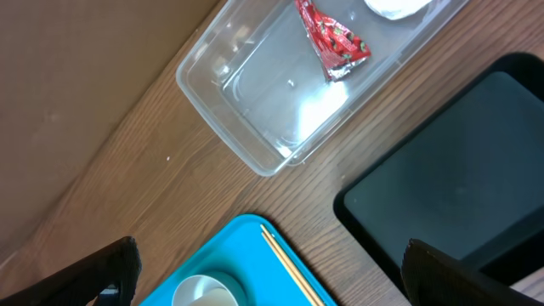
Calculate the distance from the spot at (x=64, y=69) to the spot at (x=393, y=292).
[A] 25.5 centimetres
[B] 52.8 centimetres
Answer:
B
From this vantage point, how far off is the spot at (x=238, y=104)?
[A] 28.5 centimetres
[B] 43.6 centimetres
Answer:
B
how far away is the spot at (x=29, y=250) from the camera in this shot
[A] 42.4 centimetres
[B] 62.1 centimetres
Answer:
B
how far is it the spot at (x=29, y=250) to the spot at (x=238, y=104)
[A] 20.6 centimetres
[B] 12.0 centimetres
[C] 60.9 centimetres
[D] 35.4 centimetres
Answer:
C
